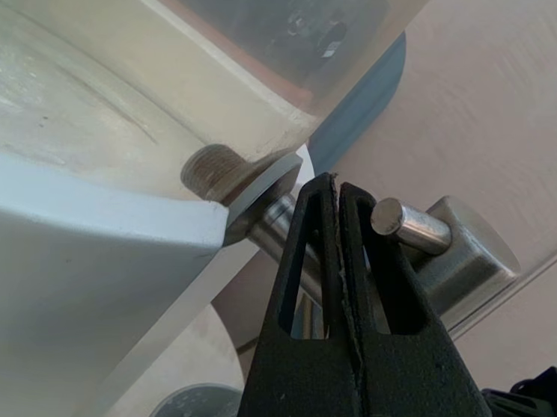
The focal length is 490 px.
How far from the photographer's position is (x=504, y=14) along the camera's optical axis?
2.667 feet

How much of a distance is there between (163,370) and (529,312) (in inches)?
32.86

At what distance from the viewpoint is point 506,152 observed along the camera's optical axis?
0.883m

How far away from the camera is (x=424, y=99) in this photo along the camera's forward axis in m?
0.890

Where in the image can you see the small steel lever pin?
(413, 227)

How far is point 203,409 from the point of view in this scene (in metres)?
0.165

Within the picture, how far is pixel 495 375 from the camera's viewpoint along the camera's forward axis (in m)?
1.030

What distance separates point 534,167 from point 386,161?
26.7 centimetres

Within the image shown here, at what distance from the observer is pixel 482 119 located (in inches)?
34.44

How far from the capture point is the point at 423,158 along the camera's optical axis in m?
0.925

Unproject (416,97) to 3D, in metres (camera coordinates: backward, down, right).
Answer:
(-0.894, -0.206, 0.255)

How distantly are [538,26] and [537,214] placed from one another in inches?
13.23

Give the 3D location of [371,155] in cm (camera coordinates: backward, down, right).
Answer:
(-95.0, -10.5, 18.2)

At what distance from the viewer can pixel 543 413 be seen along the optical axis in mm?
371

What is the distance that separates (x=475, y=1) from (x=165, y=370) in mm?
774
